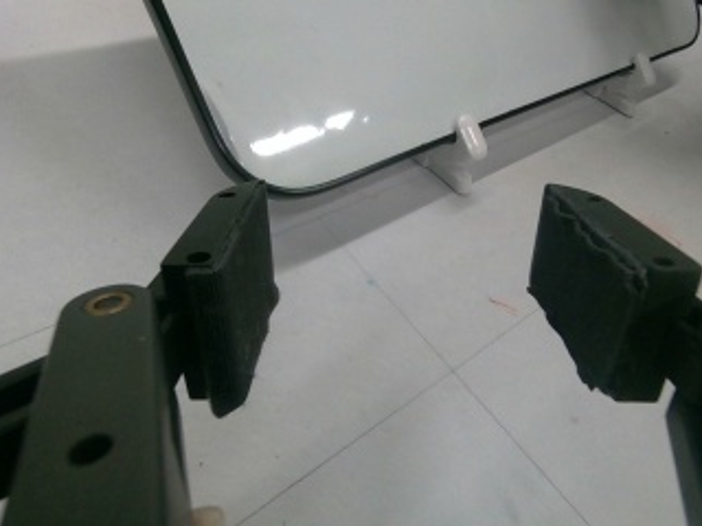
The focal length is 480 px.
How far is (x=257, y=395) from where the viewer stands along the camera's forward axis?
0.16 meters

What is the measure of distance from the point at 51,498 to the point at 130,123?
9.21 inches

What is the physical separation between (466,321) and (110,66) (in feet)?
0.79

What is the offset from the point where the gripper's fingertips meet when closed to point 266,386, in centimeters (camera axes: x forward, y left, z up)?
(5.9, 3.9, -4.7)

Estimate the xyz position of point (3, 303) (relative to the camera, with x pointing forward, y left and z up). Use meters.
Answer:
(0.174, 0.123, -0.014)

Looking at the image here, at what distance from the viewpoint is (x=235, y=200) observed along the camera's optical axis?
10.4 cm

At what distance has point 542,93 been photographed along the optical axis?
0.26 metres

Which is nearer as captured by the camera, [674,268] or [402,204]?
[674,268]

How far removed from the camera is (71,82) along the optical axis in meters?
0.26

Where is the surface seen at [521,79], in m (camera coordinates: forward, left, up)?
(0.247, -0.090, 0.097)

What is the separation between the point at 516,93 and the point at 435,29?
0.06 meters

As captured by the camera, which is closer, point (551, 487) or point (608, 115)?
point (551, 487)

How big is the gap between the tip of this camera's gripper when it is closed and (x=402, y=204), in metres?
0.13

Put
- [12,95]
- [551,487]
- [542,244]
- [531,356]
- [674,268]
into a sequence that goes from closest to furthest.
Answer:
[674,268]
[542,244]
[551,487]
[531,356]
[12,95]

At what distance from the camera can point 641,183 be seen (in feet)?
0.91

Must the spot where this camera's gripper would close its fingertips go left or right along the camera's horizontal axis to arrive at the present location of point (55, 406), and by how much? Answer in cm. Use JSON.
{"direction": "left", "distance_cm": 4.6}

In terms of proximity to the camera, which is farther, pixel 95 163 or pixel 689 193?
pixel 689 193

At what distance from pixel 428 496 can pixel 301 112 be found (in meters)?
0.14

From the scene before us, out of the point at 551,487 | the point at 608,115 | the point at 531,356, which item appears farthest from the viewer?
the point at 608,115

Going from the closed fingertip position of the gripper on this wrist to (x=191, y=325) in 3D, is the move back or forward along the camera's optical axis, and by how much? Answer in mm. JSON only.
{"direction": "back", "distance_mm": 24}

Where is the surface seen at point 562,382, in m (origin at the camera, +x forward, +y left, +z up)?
(0.182, -0.083, -0.047)

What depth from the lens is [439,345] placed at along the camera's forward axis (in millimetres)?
186

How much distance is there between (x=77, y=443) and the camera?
55mm

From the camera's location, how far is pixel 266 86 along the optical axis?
0.595ft

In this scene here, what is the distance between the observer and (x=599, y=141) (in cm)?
29.9

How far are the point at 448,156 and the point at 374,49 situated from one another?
0.06m

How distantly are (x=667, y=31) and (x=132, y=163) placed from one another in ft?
1.20
